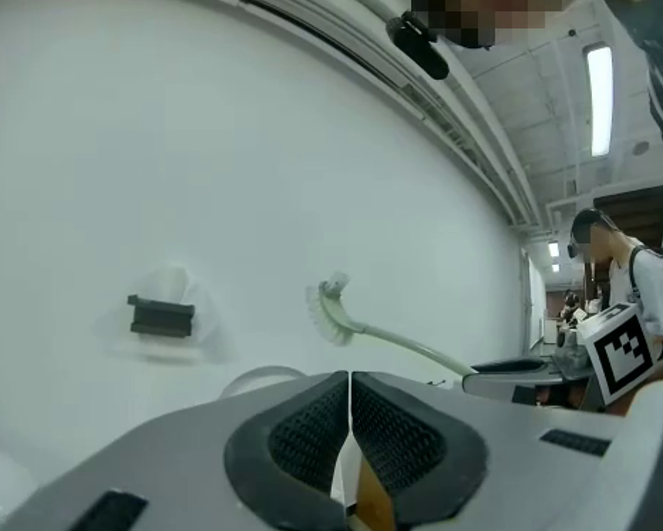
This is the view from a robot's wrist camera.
point <286, 197> range from camera = 0.812 m.
point <182, 202> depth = 0.607 m.
distance point <182, 202> to point <467, 117> = 1.897 m.
point <320, 151> depth from viewpoint = 0.928 m.
